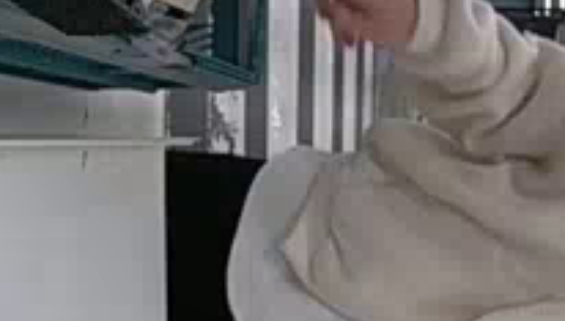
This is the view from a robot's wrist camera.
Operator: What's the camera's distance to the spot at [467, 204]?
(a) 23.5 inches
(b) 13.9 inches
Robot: a
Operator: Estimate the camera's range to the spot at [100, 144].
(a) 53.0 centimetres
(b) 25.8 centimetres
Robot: a
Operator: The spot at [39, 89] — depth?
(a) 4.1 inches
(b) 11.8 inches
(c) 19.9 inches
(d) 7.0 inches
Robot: c
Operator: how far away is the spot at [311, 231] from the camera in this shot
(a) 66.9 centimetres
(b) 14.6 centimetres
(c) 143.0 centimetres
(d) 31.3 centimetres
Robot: a
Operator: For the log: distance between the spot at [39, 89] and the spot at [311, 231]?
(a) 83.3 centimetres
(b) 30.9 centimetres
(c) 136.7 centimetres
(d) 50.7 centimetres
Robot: b
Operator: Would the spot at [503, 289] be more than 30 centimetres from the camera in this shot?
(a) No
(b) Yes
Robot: b
